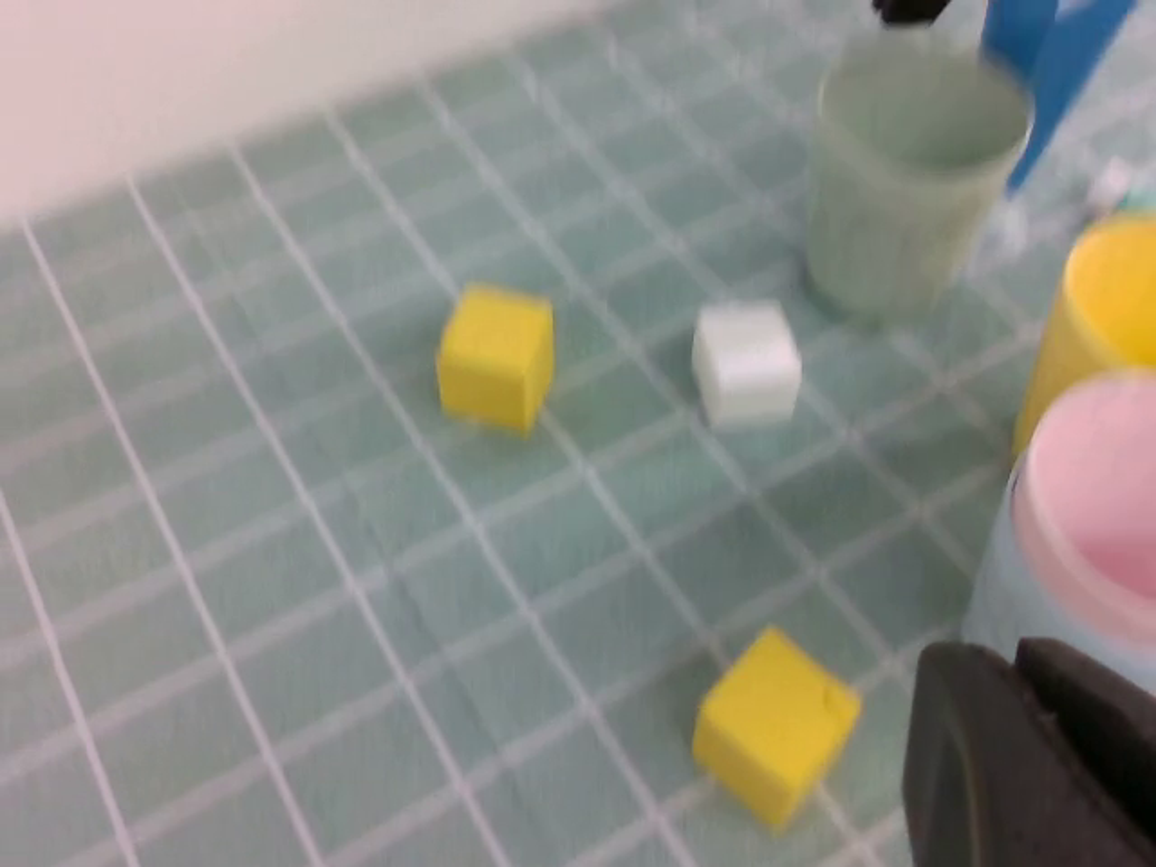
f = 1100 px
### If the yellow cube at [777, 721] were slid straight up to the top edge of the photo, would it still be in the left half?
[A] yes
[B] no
[B]

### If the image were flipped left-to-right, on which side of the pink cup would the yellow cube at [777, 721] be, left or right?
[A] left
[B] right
[B]

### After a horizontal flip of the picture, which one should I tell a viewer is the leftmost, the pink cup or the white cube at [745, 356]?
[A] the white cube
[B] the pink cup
[B]

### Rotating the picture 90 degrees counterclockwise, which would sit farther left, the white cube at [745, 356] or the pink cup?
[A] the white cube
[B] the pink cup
[A]

